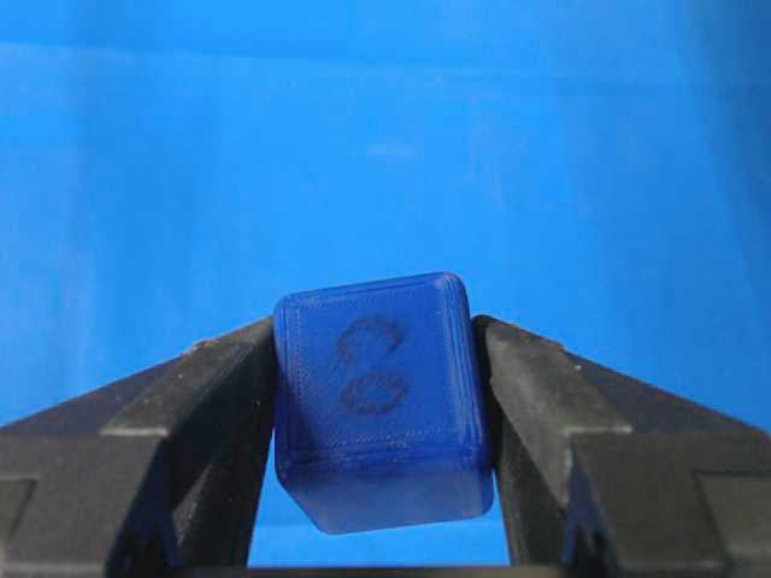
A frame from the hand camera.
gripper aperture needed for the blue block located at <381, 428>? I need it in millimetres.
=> roughly 34 millimetres
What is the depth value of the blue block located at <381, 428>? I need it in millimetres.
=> 129 millimetres.
